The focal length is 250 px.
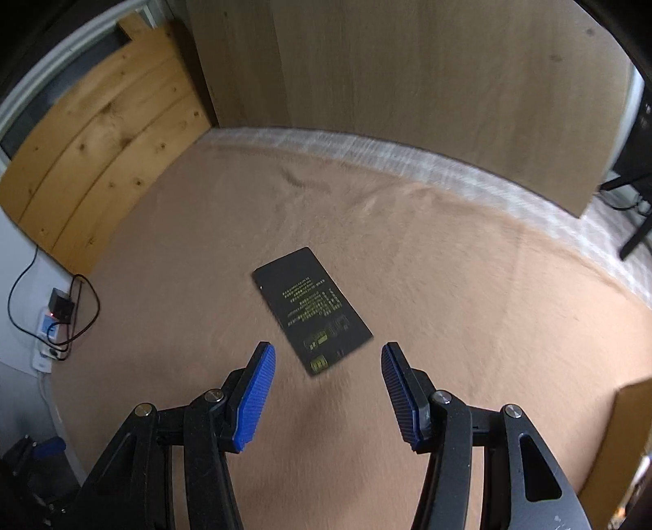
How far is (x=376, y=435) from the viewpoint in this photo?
0.441 feet

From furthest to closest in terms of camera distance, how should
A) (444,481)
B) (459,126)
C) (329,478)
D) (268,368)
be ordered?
(459,126)
(329,478)
(268,368)
(444,481)

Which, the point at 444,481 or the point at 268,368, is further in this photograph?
the point at 268,368

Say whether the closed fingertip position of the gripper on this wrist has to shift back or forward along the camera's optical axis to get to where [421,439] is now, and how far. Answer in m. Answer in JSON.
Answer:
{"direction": "back", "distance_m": 0.067}

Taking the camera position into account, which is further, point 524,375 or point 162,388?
point 162,388

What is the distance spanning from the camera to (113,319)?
22.3 cm

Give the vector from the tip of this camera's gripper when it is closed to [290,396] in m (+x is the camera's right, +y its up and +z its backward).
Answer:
(-0.026, -0.040, -0.026)

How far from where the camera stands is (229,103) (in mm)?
307

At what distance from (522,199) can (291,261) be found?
0.769 feet

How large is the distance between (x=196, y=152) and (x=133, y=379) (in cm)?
34.9

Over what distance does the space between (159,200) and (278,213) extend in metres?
0.220

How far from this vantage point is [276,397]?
0.157 metres

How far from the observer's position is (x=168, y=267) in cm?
23.1

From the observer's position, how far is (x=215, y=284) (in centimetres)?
20.7

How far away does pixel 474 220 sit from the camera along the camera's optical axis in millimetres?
183

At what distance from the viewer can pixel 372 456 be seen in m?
0.128

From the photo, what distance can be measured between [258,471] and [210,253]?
0.195 metres

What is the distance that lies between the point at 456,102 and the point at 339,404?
276 mm

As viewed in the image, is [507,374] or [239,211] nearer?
[507,374]

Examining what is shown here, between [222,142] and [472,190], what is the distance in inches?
13.91

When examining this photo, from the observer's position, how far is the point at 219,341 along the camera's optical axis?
0.601 feet

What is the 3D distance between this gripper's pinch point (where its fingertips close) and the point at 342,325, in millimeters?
42

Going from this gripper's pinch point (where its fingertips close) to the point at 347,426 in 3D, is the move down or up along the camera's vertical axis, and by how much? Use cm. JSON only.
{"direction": "down", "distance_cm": 5.4}

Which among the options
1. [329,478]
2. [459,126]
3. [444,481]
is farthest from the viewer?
[459,126]

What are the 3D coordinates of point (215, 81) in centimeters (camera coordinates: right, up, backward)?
(-17.9, 32.2, -27.6)

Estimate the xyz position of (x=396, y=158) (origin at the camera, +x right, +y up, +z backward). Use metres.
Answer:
(0.073, 0.131, -0.235)

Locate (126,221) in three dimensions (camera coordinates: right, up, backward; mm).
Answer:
(-326, 100, -304)
